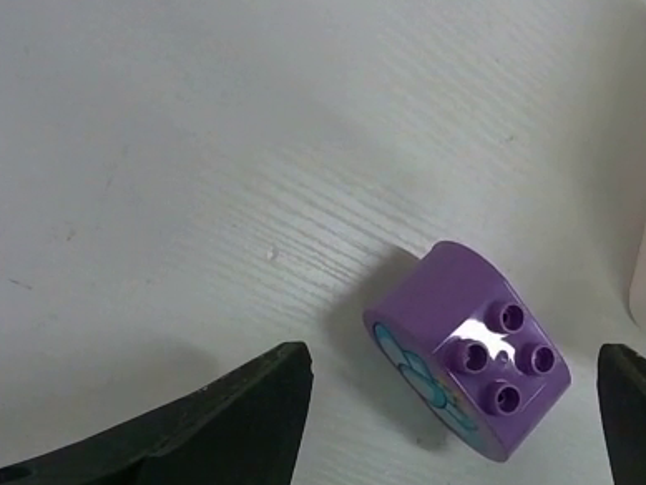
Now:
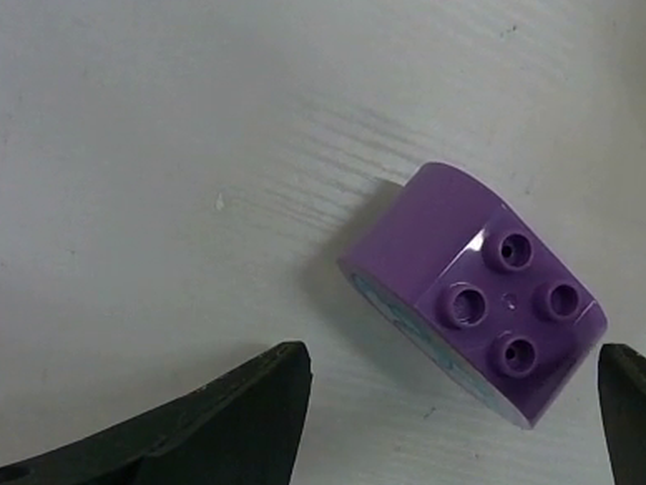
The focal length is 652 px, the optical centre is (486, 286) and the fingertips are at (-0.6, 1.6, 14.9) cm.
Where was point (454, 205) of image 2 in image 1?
[466, 277]
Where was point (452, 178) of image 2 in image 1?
[464, 255]
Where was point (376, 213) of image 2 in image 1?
[396, 275]
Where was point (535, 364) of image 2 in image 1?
[518, 408]
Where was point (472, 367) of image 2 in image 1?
[469, 405]
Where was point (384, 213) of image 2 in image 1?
[406, 276]
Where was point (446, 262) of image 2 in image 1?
[460, 321]
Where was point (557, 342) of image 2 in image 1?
[536, 393]
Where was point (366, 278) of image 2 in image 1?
[389, 327]
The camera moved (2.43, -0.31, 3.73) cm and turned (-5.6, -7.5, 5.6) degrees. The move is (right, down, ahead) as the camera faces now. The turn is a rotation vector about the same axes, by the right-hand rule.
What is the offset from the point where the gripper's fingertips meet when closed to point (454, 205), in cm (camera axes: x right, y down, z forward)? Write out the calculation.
Match in image 1: (466, 277)
Lens distortion: small
Corrected for the turn = (466, 277) rotated by (5.6, 7.5, -5.6) degrees = (548, 211)
Shift in x = 548 − 454 = 94 px
Pixels from centre = 548 − 486 = 62 px
Depth = (focal length × move right − pixels from centre × move ahead) / shift = (652 × 2.43 − 62 × 3.73) / 94 = (1584.36 − 231.26) / 94 = 1353.1 / 94 = 14.4 cm
Right of the camera = (x − centre x) × depth / focal length = (454 − 486) × 14.4 / 652 = -0.7 cm
Down from the camera = (y − centre y) × depth / focal length = (205 − 286) × 14.4 / 652 = -1.8 cm
From the fingertips = (right, down, depth) − fingertips = (-0.7, -1.8, 14.4) − (-0.6, 1.6, 14.9) = (-0.1, -3.4, -0.5) cm
If I closed now, would that point be between the fingertips? no
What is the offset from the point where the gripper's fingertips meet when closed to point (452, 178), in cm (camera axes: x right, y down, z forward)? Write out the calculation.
Match in image 1: (464, 255)
Lens distortion: small
Corrected for the turn = (464, 255) rotated by (5.6, 7.5, -5.6) degrees = (544, 189)
Shift in x = 544 − 452 = 92 px
Pixels from centre = 544 − 486 = 58 px
Depth = (focal length × move right − pixels from centre × move ahead) / shift = (652 × 2.43 − 58 × 3.73) / 92 = (1584.36 − 216.34) / 92 = 1368.02 / 92 = 14.9 cm
Right of the camera = (x − centre x) × depth / focal length = (452 − 486) × 14.9 / 652 = -0.8 cm
Down from the camera = (y − centre y) × depth / focal length = (178 − 286) × 14.9 / 652 = -2.5 cm
From the fingertips = (right, down, depth) − fingertips = (-0.8, -2.5, 14.9) − (-0.6, 1.6, 14.9) = (-0.2, -4.1, 0.0) cm
If I closed now, would that point be between the fingertips? no
